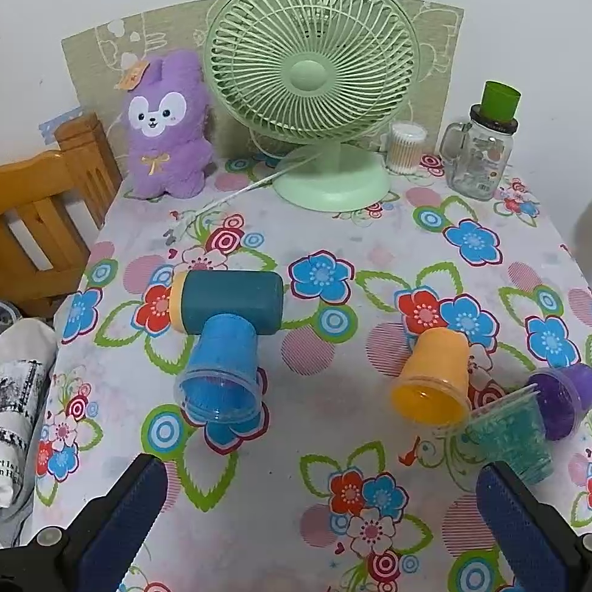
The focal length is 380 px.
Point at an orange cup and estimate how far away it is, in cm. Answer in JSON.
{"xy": [429, 391], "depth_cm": 31.4}
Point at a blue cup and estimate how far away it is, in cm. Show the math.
Pixel: (225, 391)
Opposite edges: (218, 314), (218, 422)
Apparent size = 422 − 314 = 108 px
Physical size ≈ 10.1 cm
Depth = focal length × physical size / apparent size = 380 × 10.1 / 108 = 35.5 cm
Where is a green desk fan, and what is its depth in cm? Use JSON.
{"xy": [310, 58], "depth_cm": 26.9}
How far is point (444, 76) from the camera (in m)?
0.46
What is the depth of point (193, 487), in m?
0.31
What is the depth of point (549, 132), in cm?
53.5
